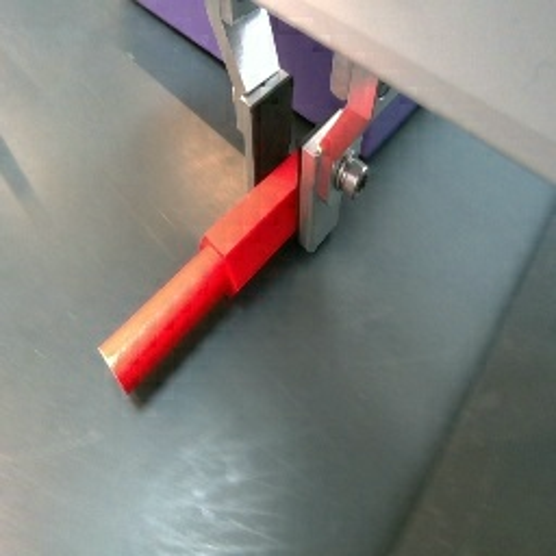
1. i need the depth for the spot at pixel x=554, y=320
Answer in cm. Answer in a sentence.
The spot at pixel x=554, y=320 appears at a camera distance of 10.9 cm.
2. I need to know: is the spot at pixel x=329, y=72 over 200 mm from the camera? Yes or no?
No.
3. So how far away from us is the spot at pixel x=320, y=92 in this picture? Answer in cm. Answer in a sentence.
The distance between the lens and the spot at pixel x=320, y=92 is 16.8 cm.
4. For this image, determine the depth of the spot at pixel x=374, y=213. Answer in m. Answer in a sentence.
Measured from the camera, the spot at pixel x=374, y=213 is 0.157 m away.
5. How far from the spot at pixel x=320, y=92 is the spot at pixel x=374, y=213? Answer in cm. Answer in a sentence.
A straight line from the spot at pixel x=374, y=213 to the spot at pixel x=320, y=92 would be 5.4 cm long.
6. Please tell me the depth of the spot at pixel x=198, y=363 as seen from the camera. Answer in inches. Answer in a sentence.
The distance from the camera to the spot at pixel x=198, y=363 is 4.8 in.
